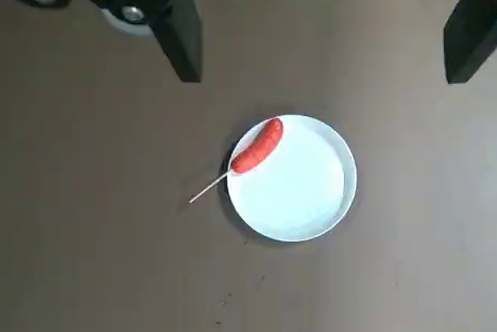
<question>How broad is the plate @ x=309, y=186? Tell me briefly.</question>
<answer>roughly 7.4 in</answer>
